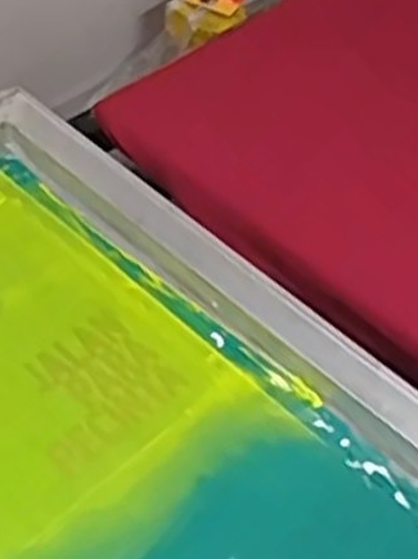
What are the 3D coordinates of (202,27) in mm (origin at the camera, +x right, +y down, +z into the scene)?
(-7, -254, 971)

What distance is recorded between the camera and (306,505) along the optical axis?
1.993ft

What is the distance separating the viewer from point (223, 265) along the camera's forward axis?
2.289 ft

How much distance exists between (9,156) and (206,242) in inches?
7.56

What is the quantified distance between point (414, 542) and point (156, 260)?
0.268 metres

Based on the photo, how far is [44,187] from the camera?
777 millimetres

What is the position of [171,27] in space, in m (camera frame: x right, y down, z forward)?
(-0.038, -0.258, 0.989)

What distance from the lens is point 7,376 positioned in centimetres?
65.6

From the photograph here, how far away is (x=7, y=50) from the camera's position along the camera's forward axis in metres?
1.093

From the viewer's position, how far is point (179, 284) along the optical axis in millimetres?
709

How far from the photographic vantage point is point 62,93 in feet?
3.718

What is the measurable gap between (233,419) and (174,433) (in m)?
0.040

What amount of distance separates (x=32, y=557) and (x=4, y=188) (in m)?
0.311

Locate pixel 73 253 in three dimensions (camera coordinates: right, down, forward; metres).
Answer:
(-0.101, -0.020, 0.736)

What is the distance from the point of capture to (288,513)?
0.603 meters

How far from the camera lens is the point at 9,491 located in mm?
599
